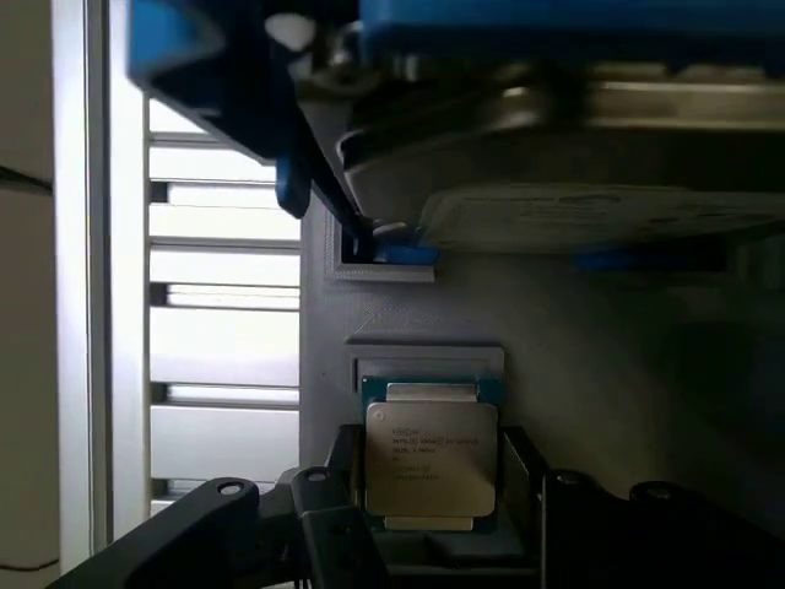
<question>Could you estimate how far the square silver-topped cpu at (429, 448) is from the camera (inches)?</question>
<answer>around 5.5 inches</answer>
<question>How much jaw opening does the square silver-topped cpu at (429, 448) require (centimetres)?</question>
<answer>around 3.8 centimetres</answer>
